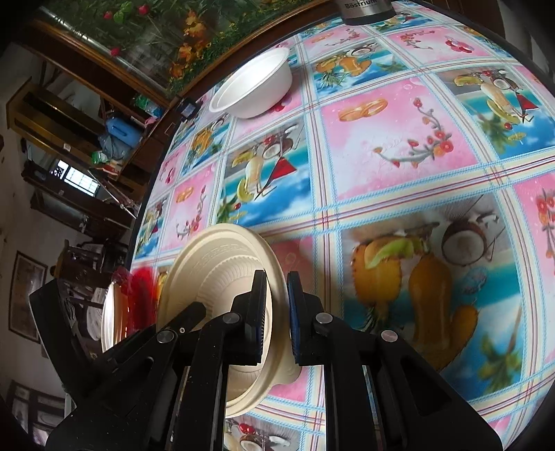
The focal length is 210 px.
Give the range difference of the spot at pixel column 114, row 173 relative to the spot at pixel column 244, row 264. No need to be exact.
around 141 cm
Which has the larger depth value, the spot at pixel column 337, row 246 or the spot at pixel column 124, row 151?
the spot at pixel column 124, row 151
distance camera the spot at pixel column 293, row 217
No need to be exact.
around 18 cm
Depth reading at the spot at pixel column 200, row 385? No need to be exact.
around 5 cm
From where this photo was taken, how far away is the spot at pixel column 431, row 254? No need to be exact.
around 10 cm
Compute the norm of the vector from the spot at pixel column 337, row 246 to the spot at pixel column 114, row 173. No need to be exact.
around 221 cm
